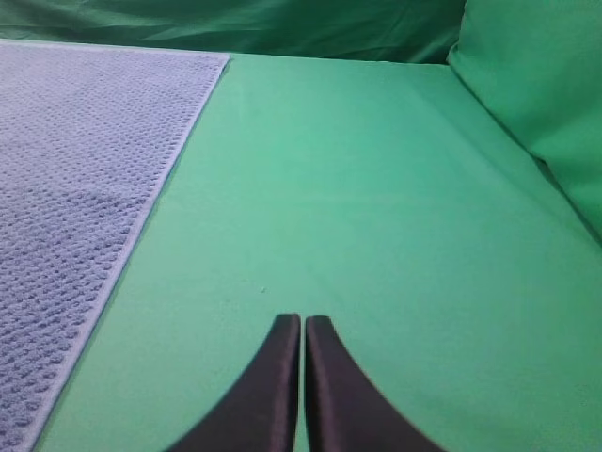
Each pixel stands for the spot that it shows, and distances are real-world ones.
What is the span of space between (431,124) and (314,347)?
1.480ft

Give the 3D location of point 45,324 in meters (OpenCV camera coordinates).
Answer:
(-0.149, 0.065, 0.273)

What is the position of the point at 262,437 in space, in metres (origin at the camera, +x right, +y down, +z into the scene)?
(-0.006, 0.032, 0.067)

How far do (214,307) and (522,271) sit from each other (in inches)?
8.43

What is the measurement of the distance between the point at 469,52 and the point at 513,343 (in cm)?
45.4

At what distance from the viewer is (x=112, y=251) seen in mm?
324

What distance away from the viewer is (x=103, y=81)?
0.56 metres

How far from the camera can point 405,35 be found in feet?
2.22

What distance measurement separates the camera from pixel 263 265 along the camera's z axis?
0.32m

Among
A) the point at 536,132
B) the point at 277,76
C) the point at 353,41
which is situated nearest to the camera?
the point at 536,132

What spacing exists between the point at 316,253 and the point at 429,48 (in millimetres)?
479

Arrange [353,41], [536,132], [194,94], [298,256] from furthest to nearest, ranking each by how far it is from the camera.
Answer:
[353,41]
[194,94]
[536,132]
[298,256]

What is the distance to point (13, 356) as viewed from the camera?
0.26 meters

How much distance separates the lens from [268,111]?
516 mm

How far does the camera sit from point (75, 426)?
227 millimetres

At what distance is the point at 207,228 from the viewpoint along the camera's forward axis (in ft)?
1.15

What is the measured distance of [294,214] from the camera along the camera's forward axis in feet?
1.21

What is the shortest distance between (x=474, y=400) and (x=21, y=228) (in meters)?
0.32

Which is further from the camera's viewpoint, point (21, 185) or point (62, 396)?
point (21, 185)

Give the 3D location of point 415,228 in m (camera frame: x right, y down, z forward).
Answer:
(0.089, 0.011, 0.362)

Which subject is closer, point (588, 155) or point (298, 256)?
point (298, 256)

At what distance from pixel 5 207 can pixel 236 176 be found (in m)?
0.18
